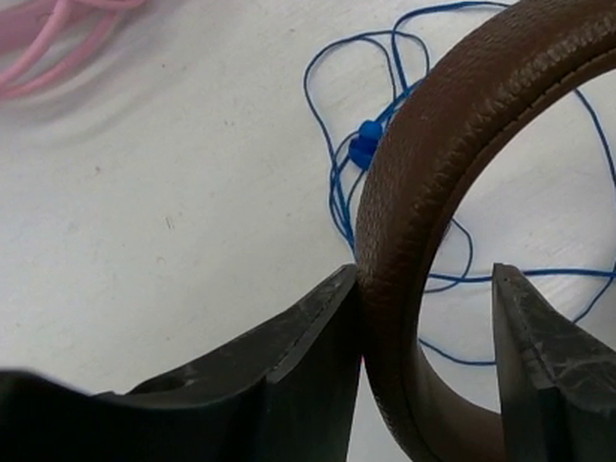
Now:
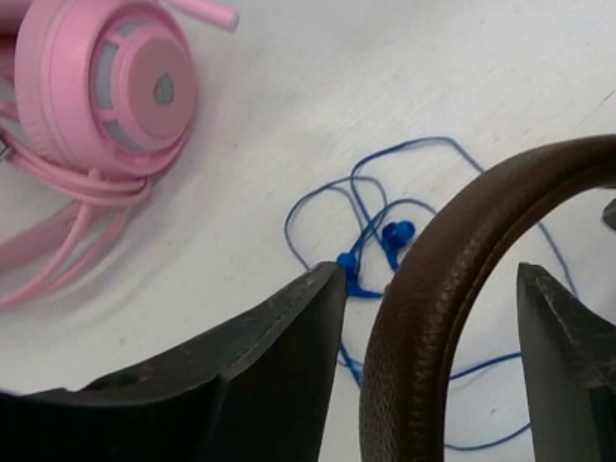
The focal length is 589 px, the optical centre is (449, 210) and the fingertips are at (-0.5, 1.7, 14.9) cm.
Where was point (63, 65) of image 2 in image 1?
out of view
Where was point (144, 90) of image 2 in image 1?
out of view
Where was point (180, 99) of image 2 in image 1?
out of view
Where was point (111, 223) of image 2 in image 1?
[96, 28]
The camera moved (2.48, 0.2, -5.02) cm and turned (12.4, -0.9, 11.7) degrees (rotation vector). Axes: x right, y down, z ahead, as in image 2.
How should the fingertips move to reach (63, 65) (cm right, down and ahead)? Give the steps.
Match in image 1: out of view, so can't triangulate
Depth by eye ~ 26.7 cm
Right of the camera ~ -17.7 cm
Down from the camera ~ -6.7 cm
From the fingertips = (right, down, depth) - fingertips = (-17.7, -6.7, 26.7) - (-0.5, 1.7, 14.9) = (-17.2, -8.4, 11.8) cm
Would closing now pinch that exact spot? no
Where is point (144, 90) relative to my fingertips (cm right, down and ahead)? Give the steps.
Match in image 1: out of view, so can't triangulate
Depth by eye ~ 29.9 cm
Right of the camera ~ -15.6 cm
Down from the camera ~ -6.2 cm
From the fingertips = (right, down, depth) - fingertips = (-15.6, -6.2, 29.9) - (-0.5, 1.7, 14.9) = (-15.1, -7.9, 15.0) cm
Would closing now pinch that exact spot? no
